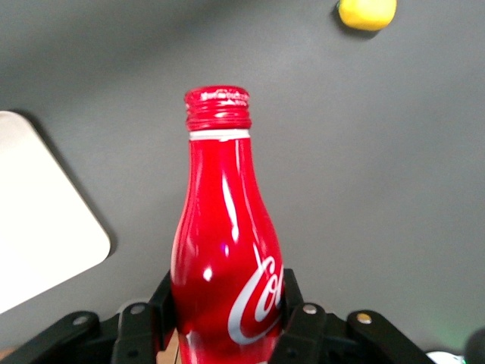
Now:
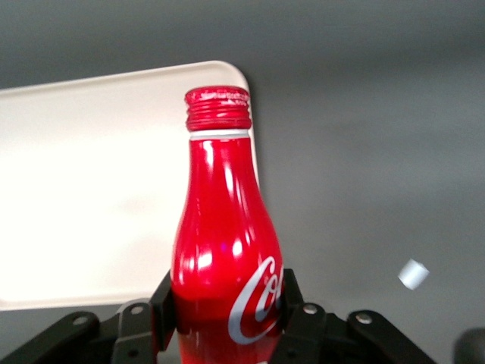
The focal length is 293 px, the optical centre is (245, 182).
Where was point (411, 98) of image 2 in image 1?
[140, 85]
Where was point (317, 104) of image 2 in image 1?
[80, 113]
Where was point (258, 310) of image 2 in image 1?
moved
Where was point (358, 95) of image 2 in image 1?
[104, 97]
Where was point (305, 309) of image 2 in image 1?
on the gripper
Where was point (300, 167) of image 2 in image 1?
[91, 159]
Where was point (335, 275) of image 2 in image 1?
[153, 221]
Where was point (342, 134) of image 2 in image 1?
[108, 127]
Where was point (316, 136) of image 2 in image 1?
[91, 134]
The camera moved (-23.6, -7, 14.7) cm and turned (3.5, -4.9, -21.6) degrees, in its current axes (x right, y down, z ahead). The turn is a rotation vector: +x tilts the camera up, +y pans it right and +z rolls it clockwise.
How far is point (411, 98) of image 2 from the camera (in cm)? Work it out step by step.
Same point in image 1: (140, 85)
Lens distortion: small
With the camera's turn undone = (140, 85) rotated by (-3.5, 4.9, 21.6) degrees = (206, 80)
Disparity in x = 206 − 411 = -205 px
Pixels from centre = 206 − 245 = -39 px
Depth = (focal length × move right − pixels from centre × move ahead) ÷ disparity = (293 × (-23.6) − (-39) × 14.7) ÷ (-205) = (-6914.8 − (-573.3)) ÷ (-205) = -6341.5 ÷ (-205) = 30.9 cm
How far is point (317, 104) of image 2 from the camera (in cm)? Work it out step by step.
Same point in image 1: (80, 113)
Lens distortion: small
With the camera's turn undone = (80, 113) rotated by (-3.5, 4.9, 21.6) degrees = (145, 85)
Disparity in x = 145 − 317 = -172 px
Pixels from centre = 145 − 245 = -100 px
Depth = (focal length × move right − pixels from centre × move ahead) ÷ disparity = (293 × (-23.6) − (-100) × 14.7) ÷ (-172) = (-6914.8 − (-1470)) ÷ (-172) = -5444.8 ÷ (-172) = 31.7 cm
